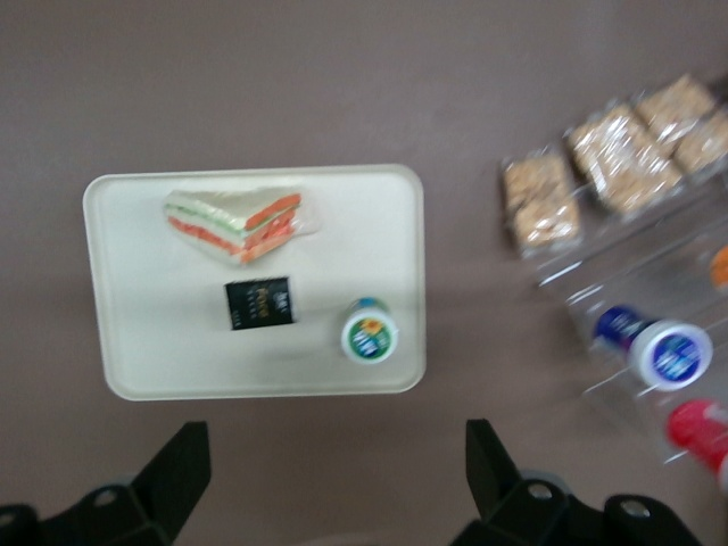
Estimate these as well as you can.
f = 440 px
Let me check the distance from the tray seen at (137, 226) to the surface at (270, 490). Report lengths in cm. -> 36.1 cm.
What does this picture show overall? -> A robot's dark gripper fingers are over a brownish surface holding a white tray with a wrapped sandwich, a small black packet and a small round-lidded container, with more packaged items and clear plastic holders to the right.
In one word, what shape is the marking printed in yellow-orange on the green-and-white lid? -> Flower
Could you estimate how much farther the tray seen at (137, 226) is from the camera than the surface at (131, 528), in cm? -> 41.3 cm.
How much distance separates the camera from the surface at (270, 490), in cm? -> 55.3 cm.
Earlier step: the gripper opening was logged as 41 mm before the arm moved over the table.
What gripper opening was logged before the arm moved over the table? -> The gripper opening was logged as 41 mm.
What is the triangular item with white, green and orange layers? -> A wrapped sandwich
